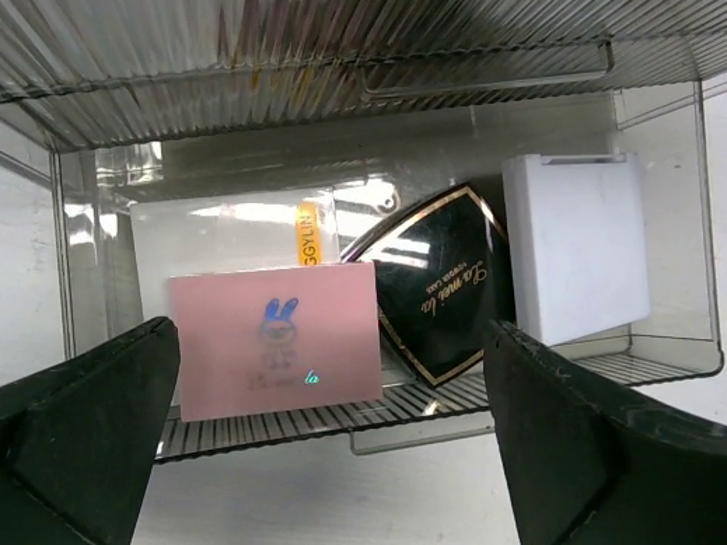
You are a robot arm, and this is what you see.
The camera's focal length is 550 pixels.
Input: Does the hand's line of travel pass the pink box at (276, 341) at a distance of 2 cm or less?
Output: no
